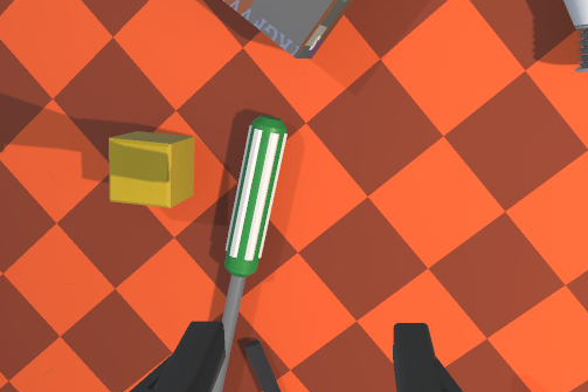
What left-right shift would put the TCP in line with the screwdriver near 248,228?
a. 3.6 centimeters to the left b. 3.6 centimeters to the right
a.
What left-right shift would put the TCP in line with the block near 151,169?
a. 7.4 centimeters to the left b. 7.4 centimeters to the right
a.
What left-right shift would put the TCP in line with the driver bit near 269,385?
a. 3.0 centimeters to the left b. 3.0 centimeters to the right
a.
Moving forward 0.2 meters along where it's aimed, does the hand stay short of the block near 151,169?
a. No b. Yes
a.
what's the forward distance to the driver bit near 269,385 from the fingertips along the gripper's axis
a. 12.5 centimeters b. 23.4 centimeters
a.
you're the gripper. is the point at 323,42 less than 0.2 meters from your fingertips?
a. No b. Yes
b.
